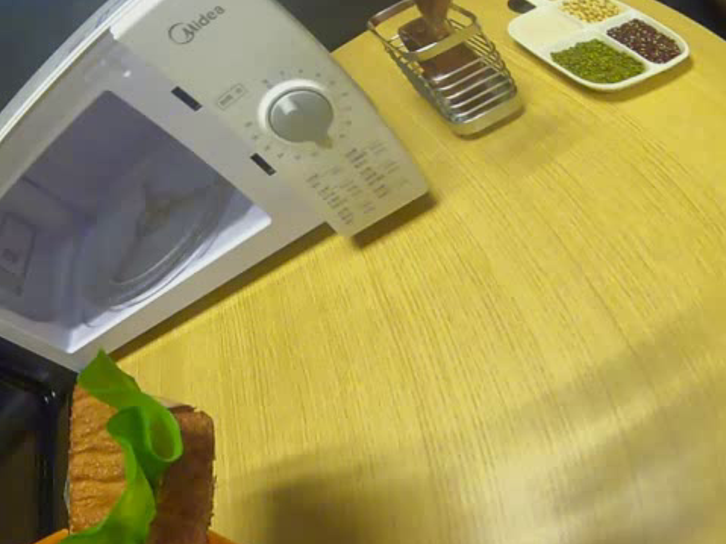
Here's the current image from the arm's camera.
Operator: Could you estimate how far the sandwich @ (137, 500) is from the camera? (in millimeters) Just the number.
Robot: 87
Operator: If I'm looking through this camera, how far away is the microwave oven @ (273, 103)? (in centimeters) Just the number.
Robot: 27.4
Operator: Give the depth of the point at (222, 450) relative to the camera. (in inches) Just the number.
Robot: 12.4
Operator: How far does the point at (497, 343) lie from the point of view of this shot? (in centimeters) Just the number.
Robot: 28.4
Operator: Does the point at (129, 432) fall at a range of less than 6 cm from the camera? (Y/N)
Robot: N
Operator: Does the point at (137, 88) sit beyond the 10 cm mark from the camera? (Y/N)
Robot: Y
